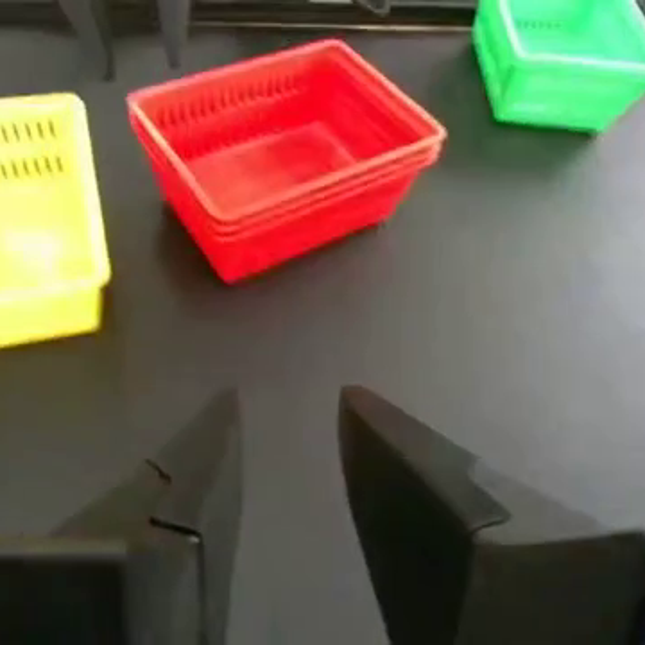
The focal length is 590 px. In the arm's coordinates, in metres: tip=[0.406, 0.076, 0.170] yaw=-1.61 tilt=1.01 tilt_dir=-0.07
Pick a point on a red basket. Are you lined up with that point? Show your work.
Red basket: at (291, 144)
Spot straight below the gripper: (258, 611)
Error right in the image ≈ 0.024 m
Error up in the image ≈ 0.292 m
Image right, in the arm's axes = (cos(yaw), sin(yaw)) = (cos(-1.61), sin(-1.61)) = (-0.039, -0.999)
Image up, in the arm's axes = (-sin(yaw), cos(yaw)) = (0.999, -0.039)
Move = error right · image right + error up · image up = 0.024 · (-0.039, -0.999) + 0.292 · (0.999, -0.039) = (0.291, -0.035) m
Goal = tip + move = (0.406, 0.076) + (0.291, -0.035) = (0.697, 0.041) m
Length of the move = √(0.291² + (-0.035)²) = 0.293 m
Lined up (within 0.02 m)? 0.293 ≥ 0.02, so no
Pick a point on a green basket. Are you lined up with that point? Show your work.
Green basket: at (561, 68)
Spot straight below the gripper: (258, 611)
Error right in the image ≈ 0.214 m
Error up in the image ≈ 0.340 m
Image right, in the arm's axes = (cos(yaw), sin(yaw)) = (cos(-1.61), sin(-1.61)) = (-0.039, -0.999)
Image up, in the arm's axes = (-sin(yaw), cos(yaw)) = (0.999, -0.039)
Move = error right · image right + error up · image up = 0.214 · (-0.039, -0.999) + 0.340 · (0.999, -0.039) = (0.331, -0.227) m
Goal = tip + move = (0.406, 0.076) + (0.331, -0.227) = (0.737, -0.151) m
Length of the move = √(0.331² + (-0.227)²) = 0.401 m
Lined up (within 0.02 m)? 0.401 ≥ 0.02, so no
